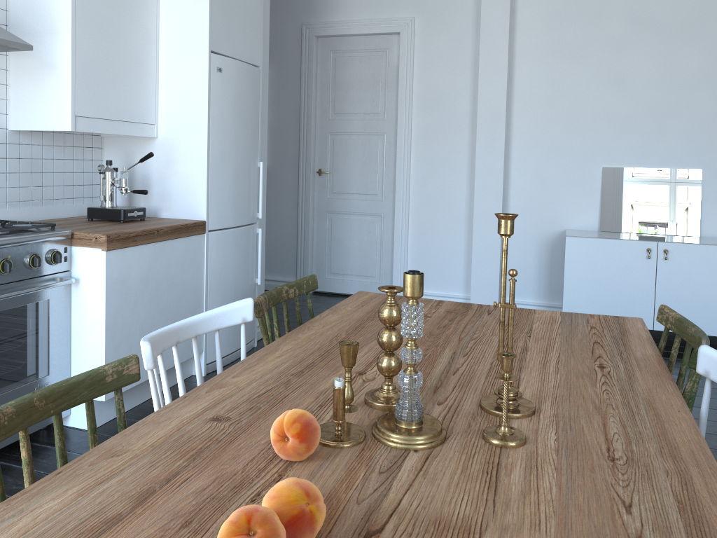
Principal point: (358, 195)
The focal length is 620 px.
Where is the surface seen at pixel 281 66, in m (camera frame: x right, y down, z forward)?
(-0.71, -1.19, 5.69)

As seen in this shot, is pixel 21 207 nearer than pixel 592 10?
Yes

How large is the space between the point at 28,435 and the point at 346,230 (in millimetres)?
4606

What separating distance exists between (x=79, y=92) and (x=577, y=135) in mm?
3648

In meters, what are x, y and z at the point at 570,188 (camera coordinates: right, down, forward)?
(1.69, -0.05, 4.93)

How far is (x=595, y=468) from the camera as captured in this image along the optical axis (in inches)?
40.8

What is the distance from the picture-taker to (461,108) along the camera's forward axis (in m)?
5.18

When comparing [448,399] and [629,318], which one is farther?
[629,318]

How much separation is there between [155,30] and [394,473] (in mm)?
3022

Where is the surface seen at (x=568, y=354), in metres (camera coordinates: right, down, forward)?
(0.57, 0.43, 1.67)

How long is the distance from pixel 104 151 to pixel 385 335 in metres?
2.84

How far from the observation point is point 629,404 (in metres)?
1.32

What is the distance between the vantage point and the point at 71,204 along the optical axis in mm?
3400

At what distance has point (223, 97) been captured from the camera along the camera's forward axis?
3.49 m

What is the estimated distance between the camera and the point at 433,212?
529 cm

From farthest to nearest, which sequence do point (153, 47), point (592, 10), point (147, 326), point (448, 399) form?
point (592, 10)
point (153, 47)
point (147, 326)
point (448, 399)

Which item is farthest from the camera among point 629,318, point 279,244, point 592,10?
point 279,244

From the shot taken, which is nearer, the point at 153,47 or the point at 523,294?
the point at 153,47

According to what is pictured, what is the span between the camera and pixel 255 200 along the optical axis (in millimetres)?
3940

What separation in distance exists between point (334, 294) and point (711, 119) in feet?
11.3

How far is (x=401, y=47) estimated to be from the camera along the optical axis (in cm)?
530

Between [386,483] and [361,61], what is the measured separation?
4.81 m

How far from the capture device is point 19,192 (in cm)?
307
